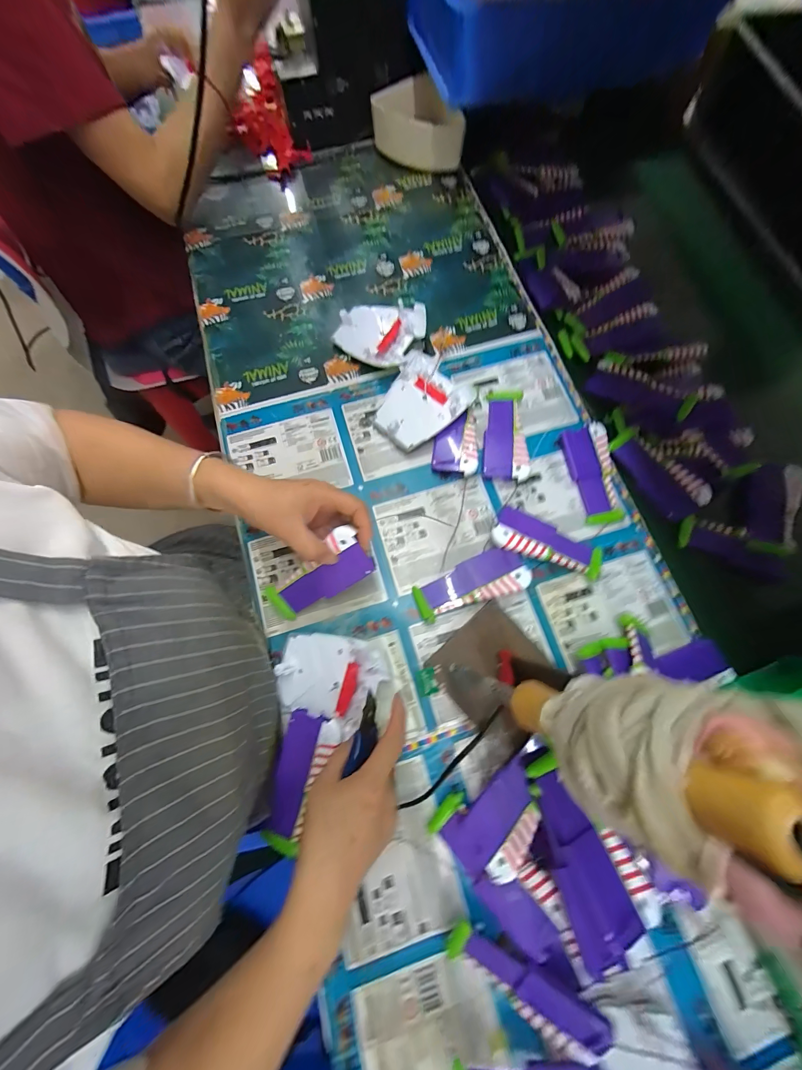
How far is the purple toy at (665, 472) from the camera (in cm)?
41.4
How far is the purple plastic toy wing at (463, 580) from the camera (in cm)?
37.1
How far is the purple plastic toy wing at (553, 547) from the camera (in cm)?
38.2
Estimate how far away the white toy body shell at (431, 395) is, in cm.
42.7
